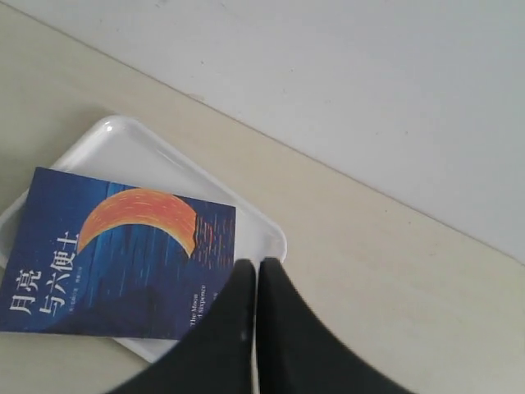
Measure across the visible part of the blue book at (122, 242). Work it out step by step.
Actual span ≈ 14.4 cm
Endpoints: (104, 336), (134, 187)
Span in pixels = sqrt((134 - 104)^2 + (336 - 187)^2) = 152 px
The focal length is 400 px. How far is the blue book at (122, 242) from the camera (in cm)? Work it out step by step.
Depth = focal length * actual span / span in pixels = 400 * 14.4 / 152 = 37.9 cm
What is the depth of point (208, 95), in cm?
51.2
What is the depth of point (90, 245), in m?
0.384
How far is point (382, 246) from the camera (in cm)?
55.8
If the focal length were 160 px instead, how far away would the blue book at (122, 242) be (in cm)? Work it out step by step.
Depth = focal length * actual span / span in pixels = 160 * 14.4 / 152 = 15.2 cm
